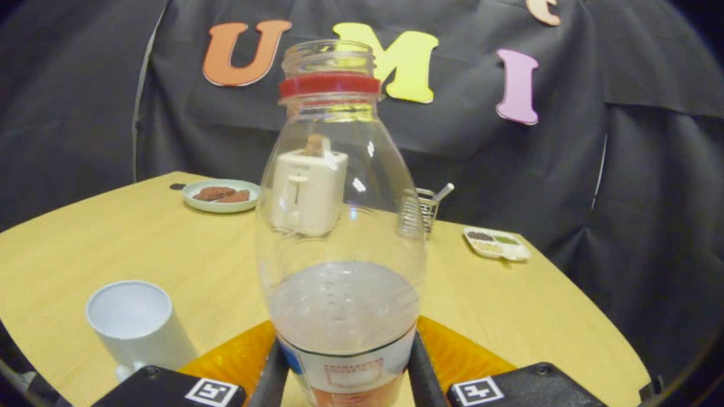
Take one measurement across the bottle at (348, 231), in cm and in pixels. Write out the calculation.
True span ≈ 5.9 cm
Opposite edges: (256, 231), (426, 231)
Span in the image = 426 - 256 = 170 px
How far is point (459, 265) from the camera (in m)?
0.485
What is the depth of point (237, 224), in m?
0.519
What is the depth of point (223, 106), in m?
0.856
